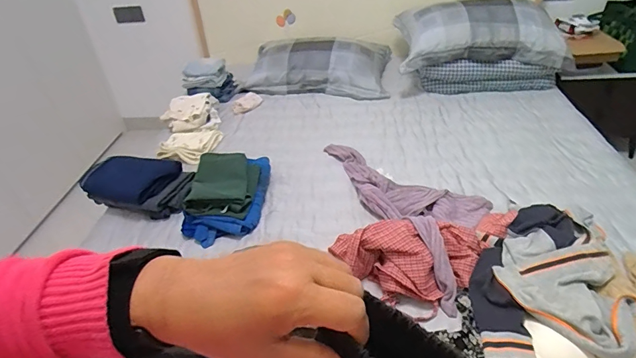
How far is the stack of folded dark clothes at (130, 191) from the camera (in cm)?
131.4
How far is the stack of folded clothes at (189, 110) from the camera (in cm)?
173.5
